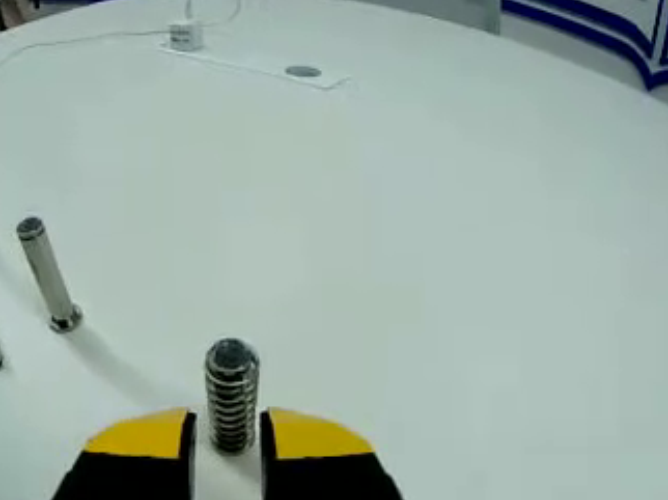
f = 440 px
> How far away does point x=384, y=324 sit from the point where this was shot? I need it in centimeters. Use a full sentence.
In this image, the depth of point x=384, y=324 is roughly 20.6 centimeters.
> In terms of distance from the camera, does point x=434, y=208 exceed point x=177, y=287? Reply YES or NO.
YES.
> Could you estimate how much farther point x=123, y=202 is from the camera than point x=343, y=411? I need it in centimeters. Use a full sentence.
The extra depth of point x=123, y=202 over point x=343, y=411 is 7.8 centimeters.
> Which is more close to camera, point x=370, y=133 or point x=339, y=455? Use a full sentence.
Of point x=370, y=133 and point x=339, y=455, the one in front from the camera's view is point x=339, y=455.
> Quick check: how far is point x=384, y=324 from point x=370, y=133? I need it in centimeters. Use a full sentence.
The direct distance between point x=384, y=324 and point x=370, y=133 works out to 20.1 centimeters.
